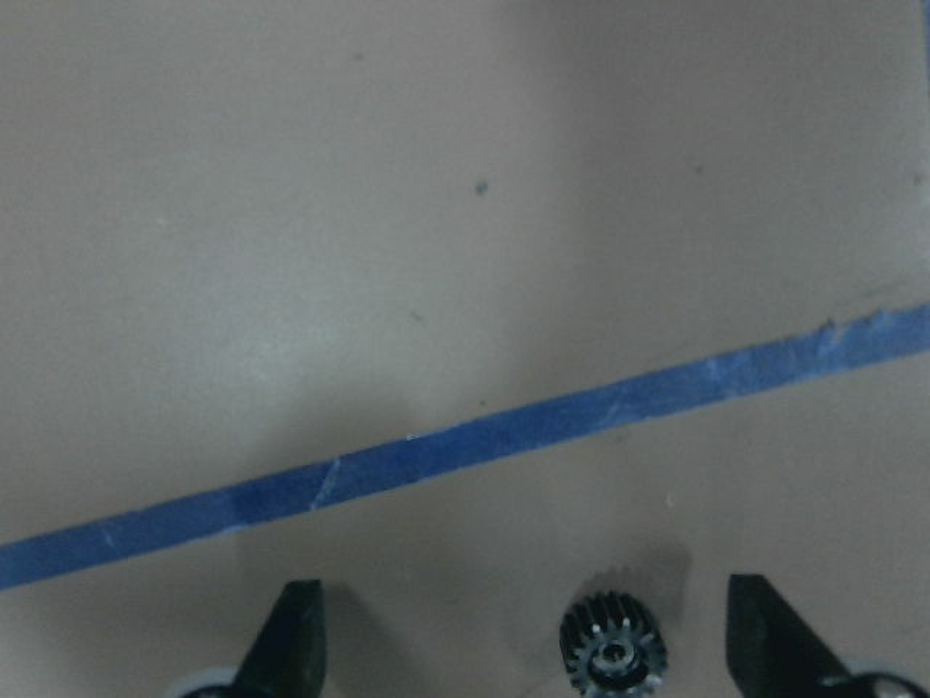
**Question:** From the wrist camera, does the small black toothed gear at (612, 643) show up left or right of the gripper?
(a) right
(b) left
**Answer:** a

